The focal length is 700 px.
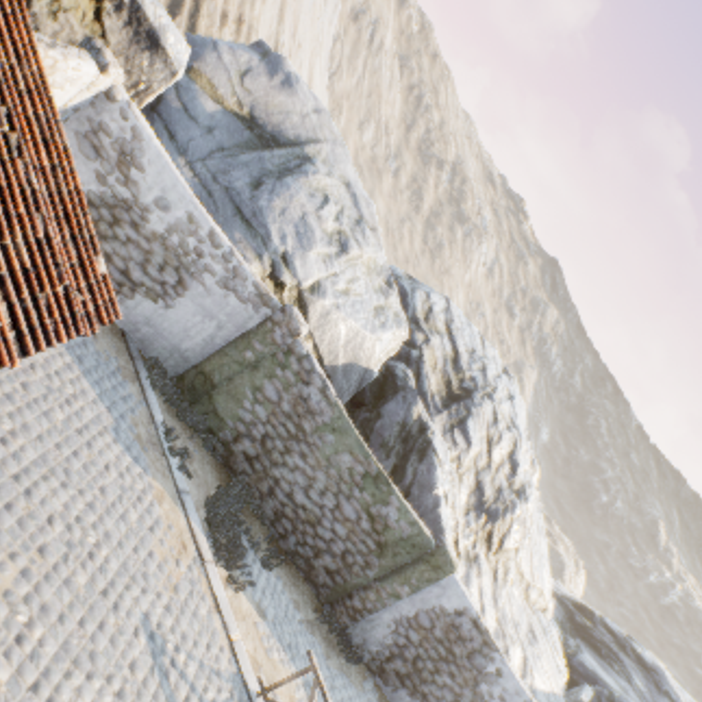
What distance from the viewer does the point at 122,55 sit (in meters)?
13.7

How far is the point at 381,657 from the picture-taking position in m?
16.0

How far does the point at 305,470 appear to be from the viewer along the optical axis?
1524 centimetres

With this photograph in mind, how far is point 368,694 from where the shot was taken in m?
15.4

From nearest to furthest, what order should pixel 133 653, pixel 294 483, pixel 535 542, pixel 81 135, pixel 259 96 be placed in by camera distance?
1. pixel 133 653
2. pixel 81 135
3. pixel 294 483
4. pixel 259 96
5. pixel 535 542

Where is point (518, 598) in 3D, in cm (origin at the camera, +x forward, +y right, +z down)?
(2513, 604, 911)

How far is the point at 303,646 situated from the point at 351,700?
183 cm

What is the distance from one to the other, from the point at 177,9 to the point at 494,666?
2769 cm

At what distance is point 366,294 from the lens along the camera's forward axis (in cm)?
1851

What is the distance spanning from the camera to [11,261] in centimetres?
533

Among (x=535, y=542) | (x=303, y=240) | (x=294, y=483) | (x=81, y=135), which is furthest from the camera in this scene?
(x=535, y=542)

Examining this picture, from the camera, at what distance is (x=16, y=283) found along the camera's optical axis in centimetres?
535

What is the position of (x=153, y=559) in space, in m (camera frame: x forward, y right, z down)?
(10.79, -3.20, 3.38)

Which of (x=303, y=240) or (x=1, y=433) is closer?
(x=1, y=433)

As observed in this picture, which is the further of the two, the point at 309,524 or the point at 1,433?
the point at 309,524

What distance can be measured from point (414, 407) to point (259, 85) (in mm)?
9409

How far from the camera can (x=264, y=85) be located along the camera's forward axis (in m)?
18.8

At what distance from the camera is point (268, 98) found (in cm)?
1886

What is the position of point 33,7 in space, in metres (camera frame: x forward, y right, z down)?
(12.51, -5.67, -6.05)

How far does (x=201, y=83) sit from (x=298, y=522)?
10776mm

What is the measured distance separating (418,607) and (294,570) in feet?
9.79

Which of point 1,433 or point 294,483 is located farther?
point 294,483

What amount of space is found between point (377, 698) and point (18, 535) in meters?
10.4
